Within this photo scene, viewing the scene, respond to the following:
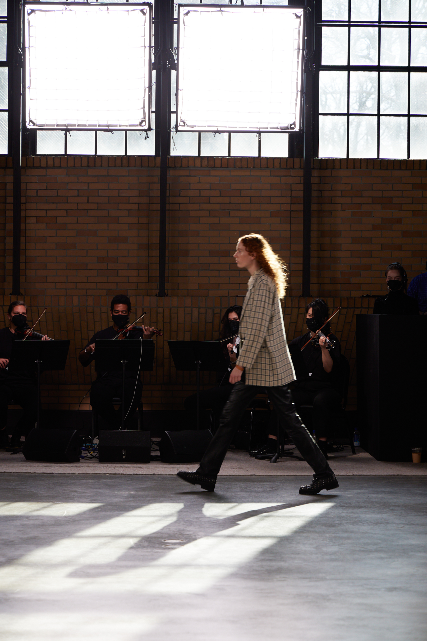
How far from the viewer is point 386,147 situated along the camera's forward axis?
28.1ft

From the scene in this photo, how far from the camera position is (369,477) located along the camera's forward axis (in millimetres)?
5555

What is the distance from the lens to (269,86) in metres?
8.23

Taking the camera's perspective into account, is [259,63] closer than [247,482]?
No

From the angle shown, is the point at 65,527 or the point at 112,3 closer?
the point at 65,527

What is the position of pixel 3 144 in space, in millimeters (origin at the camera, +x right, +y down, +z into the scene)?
(-2601, -2185, 8609)

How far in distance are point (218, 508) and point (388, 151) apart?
574 cm

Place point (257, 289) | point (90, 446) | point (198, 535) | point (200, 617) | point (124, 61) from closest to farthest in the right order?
point (200, 617) → point (198, 535) → point (257, 289) → point (90, 446) → point (124, 61)

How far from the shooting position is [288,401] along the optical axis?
4746 millimetres

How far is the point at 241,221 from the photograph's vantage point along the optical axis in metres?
8.45

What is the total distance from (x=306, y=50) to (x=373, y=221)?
2162mm

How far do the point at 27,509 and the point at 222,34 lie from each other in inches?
239

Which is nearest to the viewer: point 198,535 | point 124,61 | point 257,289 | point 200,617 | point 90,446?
point 200,617

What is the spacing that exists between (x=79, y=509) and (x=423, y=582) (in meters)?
2.20

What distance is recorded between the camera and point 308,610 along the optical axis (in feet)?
8.72

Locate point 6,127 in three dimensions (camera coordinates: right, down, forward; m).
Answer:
(-2.55, -2.37, 8.56)

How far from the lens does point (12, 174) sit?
845 centimetres

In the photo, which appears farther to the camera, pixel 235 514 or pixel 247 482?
pixel 247 482

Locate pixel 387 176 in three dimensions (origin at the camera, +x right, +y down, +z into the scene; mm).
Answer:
(2118, -1750, 8445)

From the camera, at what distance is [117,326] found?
7191mm

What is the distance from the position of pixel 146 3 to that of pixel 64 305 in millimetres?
3617

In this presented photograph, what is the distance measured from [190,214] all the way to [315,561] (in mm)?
5752

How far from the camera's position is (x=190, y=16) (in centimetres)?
808
